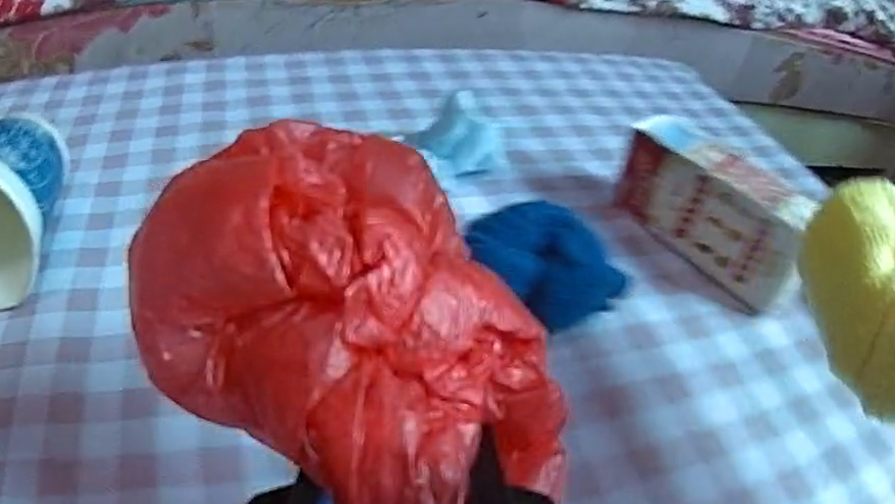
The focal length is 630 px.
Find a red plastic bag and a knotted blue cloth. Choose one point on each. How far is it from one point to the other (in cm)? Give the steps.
Red plastic bag: pixel (316, 308), depth ≈ 9.8 cm
Knotted blue cloth: pixel (548, 257), depth ≈ 22.5 cm
Gap in the image plane ≈ 7.0 cm
Depth gap = 22.5 − 9.8 = 12.7 cm
Total distance = √(gap in the image plane² + depth gap²) = √(7.0² + 12.7²) = 14.5 cm
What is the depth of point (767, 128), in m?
0.73
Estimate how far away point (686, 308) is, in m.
0.27
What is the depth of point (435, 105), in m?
0.40
